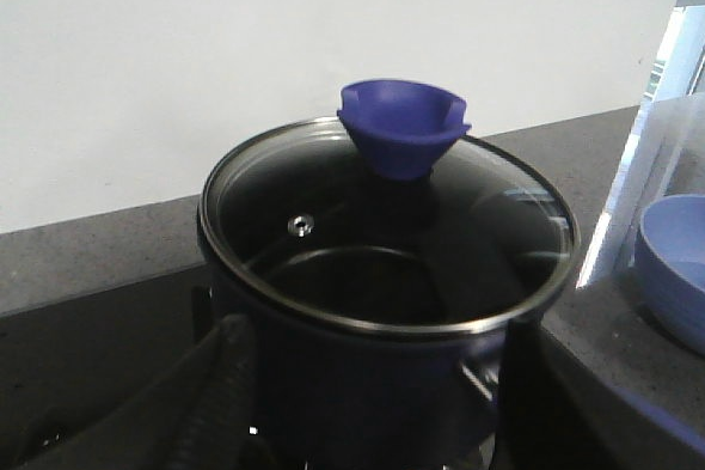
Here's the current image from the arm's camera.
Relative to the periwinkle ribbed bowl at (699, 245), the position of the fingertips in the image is lower.
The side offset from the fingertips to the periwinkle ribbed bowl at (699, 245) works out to 25 cm right.
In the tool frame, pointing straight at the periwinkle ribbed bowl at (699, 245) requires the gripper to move down.
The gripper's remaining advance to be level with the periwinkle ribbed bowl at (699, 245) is 32 cm.
